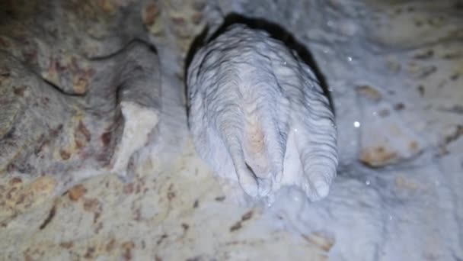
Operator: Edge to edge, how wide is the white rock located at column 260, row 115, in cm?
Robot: Around 23.2 cm across.
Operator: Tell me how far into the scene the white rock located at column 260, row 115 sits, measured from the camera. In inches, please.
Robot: Around 42.7 in.
